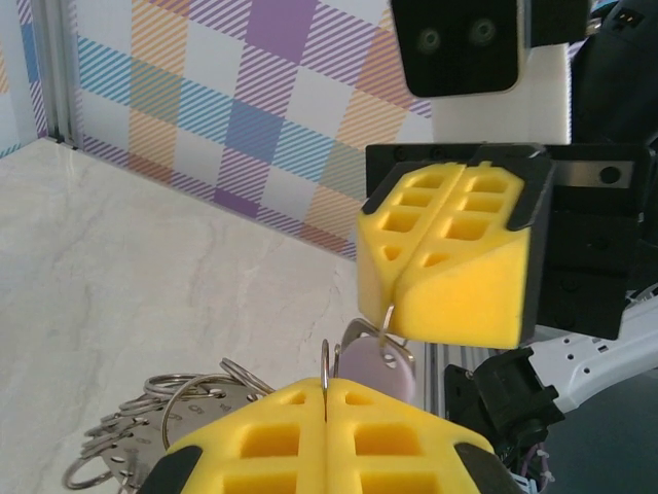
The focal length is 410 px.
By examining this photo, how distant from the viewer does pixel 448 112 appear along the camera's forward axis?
167 millimetres

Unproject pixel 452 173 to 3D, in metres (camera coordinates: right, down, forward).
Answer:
(0.042, -0.024, 0.132)

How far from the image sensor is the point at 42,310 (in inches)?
18.07

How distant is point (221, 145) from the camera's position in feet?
2.306

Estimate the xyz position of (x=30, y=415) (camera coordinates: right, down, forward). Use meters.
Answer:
(-0.279, 0.159, 0.380)

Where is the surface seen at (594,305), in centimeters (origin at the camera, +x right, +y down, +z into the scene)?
(9.8, 2.0, 14.4)

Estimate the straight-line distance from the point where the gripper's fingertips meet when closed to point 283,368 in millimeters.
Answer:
431

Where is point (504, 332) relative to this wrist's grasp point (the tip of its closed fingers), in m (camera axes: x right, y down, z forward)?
(0.047, -0.013, 0.014)

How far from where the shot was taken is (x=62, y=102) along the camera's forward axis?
68.3 cm

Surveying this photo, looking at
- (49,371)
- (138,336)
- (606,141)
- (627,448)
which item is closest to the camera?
(606,141)

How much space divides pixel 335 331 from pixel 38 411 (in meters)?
0.350

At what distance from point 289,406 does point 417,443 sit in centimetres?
2.5

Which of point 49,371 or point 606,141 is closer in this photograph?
point 606,141

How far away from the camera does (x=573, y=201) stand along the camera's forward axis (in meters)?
0.146

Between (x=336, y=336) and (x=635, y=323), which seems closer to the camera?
(x=635, y=323)

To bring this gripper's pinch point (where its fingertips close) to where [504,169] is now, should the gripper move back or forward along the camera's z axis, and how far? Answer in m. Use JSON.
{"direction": "forward", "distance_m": 0.034}

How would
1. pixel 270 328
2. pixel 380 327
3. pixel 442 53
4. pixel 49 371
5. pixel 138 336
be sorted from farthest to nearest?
1. pixel 270 328
2. pixel 138 336
3. pixel 49 371
4. pixel 442 53
5. pixel 380 327

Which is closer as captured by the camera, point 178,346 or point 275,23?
point 178,346

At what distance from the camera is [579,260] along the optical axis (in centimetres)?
14.5

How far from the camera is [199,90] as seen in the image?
65.2cm

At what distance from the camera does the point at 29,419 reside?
37.7cm

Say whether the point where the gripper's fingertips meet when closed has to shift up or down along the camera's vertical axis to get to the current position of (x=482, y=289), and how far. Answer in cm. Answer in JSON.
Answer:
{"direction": "up", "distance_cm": 2.5}

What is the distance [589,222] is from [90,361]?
47.3 cm

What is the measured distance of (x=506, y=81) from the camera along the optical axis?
0.139 m

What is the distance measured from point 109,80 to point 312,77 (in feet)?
1.150

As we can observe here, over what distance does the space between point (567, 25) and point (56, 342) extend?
0.513 metres

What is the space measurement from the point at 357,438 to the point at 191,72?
2.239ft
